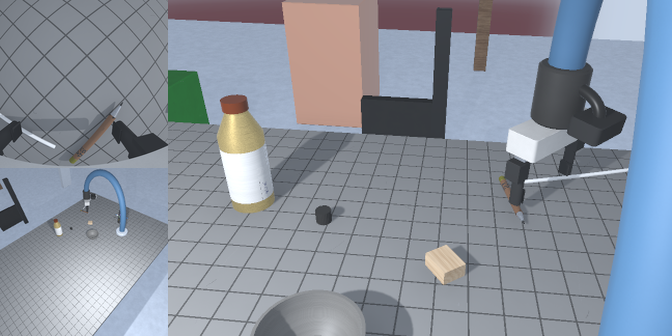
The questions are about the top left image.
For the log: distance between the pen near 96,135 and the point at 82,128? About 0.019 m.
How far is the pen near 96,135 from where the picture was taken? About 0.123 m.
Please tell me the depth of the point at 151,53 as seen from the camera. About 0.130 m.
I'd like the distance from the camera to the point at 39,115. About 0.124 m.
What's the range from the camera to the point at 116,45? About 0.124 m.
